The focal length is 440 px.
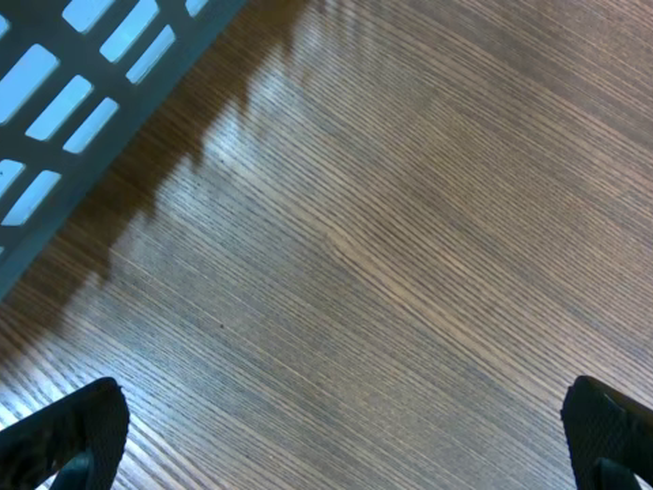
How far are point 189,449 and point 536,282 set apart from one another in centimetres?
19.1

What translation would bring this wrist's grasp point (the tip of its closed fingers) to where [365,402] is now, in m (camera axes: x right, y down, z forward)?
(0.015, 0.043, 0.121)

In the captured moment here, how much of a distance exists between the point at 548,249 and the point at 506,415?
85 mm

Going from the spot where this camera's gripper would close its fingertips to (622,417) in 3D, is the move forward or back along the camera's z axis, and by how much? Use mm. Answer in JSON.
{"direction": "back", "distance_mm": 22}

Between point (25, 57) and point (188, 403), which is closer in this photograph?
point (25, 57)

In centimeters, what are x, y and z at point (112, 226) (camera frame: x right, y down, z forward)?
(-10.8, -0.9, 22.8)

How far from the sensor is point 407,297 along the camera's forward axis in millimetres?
219

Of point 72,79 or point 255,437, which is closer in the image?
point 72,79

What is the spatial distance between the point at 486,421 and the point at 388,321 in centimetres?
6.8

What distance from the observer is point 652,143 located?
8.60 inches

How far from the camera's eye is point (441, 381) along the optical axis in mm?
215

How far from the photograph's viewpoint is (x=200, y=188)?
0.747 ft

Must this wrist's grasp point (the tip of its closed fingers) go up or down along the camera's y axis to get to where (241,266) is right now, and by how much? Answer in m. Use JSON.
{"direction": "up", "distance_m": 0.023}

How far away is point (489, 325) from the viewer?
0.708 feet

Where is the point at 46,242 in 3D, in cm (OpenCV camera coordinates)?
(-14.1, -0.1, 22.9)

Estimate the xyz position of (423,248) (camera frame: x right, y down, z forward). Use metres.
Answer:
(0.049, 0.002, 0.220)

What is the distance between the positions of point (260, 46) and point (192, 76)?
39 mm

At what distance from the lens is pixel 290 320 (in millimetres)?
221

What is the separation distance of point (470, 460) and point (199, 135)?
21.2 cm

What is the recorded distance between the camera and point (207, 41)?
22.6 cm

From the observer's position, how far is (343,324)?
0.219m

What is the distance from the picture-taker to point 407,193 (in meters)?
0.223

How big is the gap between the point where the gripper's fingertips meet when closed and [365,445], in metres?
0.136

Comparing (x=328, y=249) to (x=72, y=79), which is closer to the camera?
(x=72, y=79)

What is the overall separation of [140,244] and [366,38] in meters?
0.157
